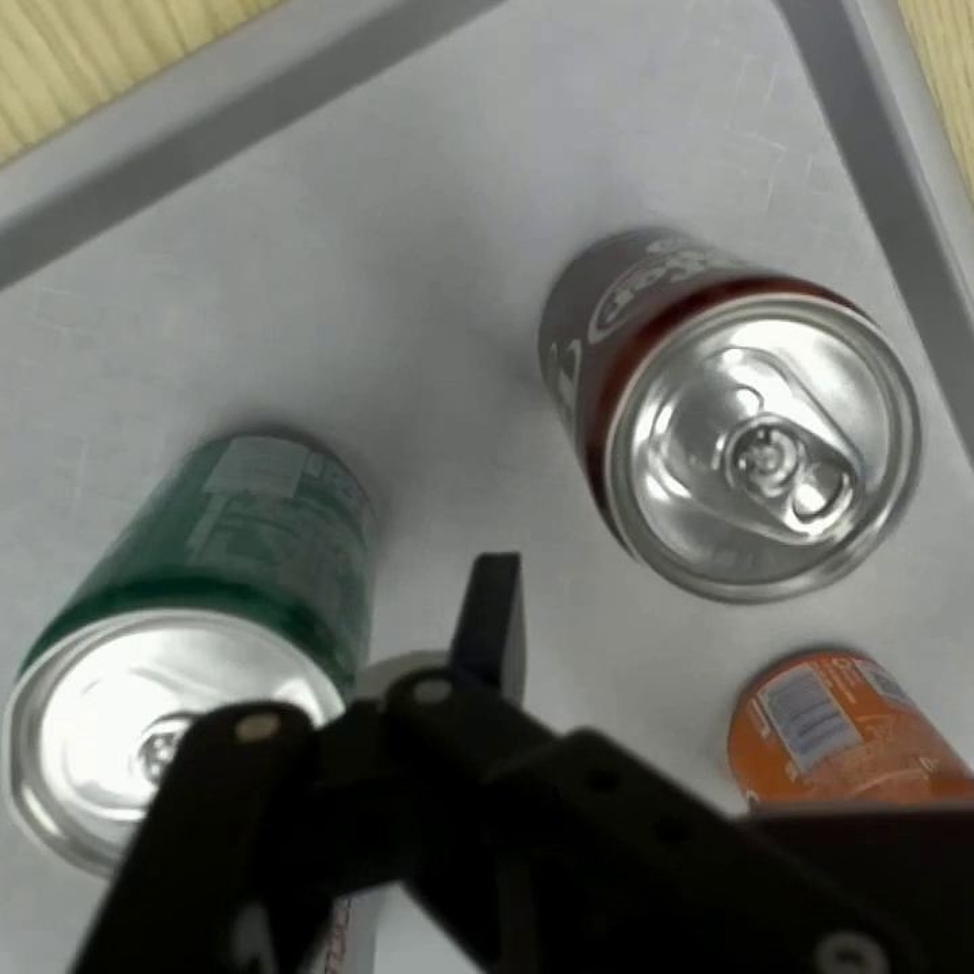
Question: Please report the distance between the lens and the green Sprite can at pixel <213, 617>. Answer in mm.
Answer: 154

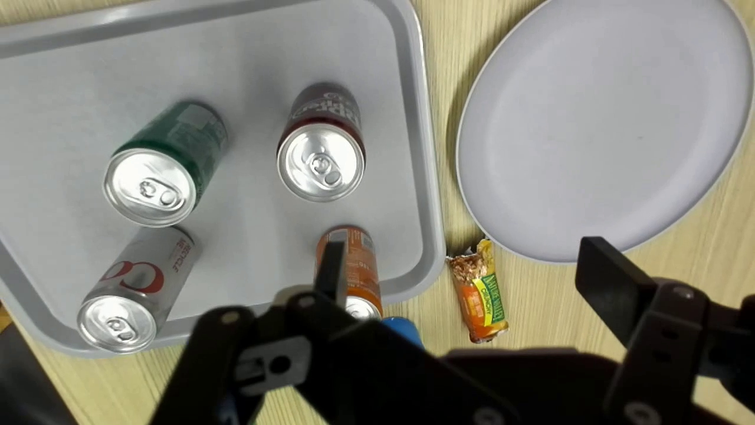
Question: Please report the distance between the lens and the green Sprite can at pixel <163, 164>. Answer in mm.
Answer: 262

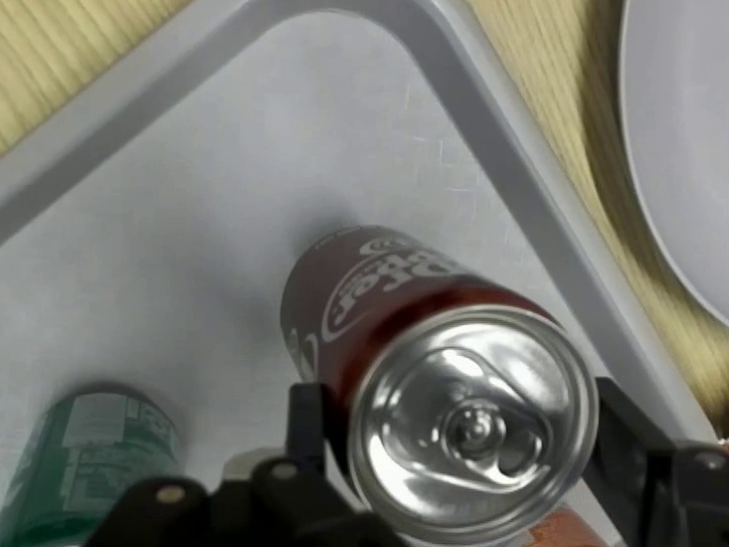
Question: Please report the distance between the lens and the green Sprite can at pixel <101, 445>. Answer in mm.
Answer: 218

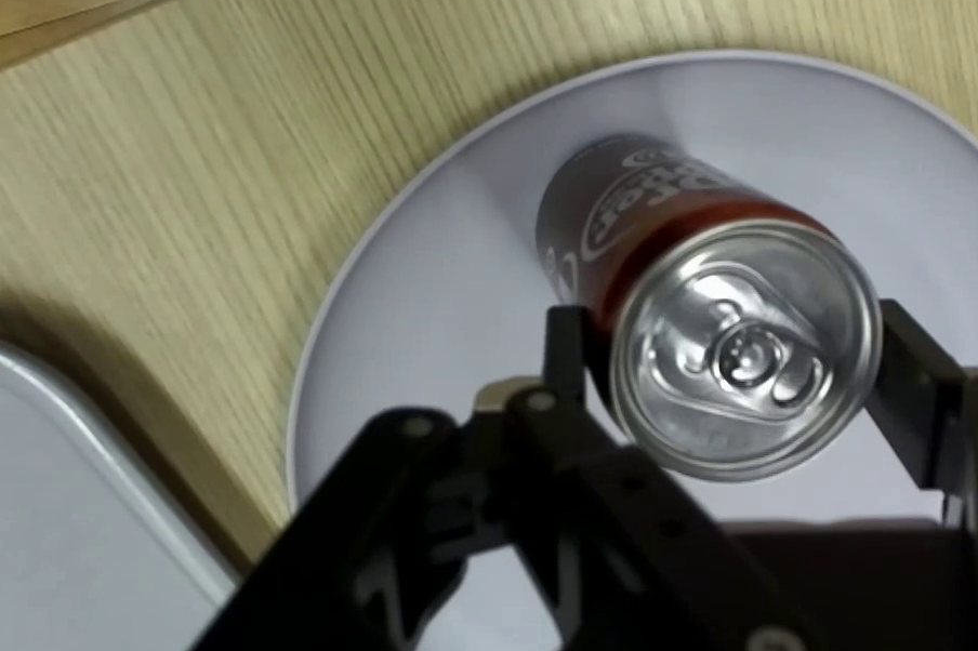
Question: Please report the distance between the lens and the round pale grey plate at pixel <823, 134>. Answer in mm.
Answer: 243

